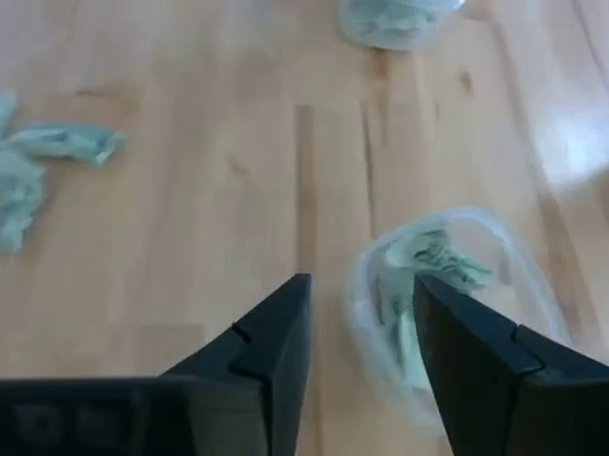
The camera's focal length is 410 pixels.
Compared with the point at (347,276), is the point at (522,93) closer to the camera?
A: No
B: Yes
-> A
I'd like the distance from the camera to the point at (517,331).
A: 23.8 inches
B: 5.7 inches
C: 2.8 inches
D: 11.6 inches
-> C
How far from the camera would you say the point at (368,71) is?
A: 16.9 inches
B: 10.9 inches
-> B
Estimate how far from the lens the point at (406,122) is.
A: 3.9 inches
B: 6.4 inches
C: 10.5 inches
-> C
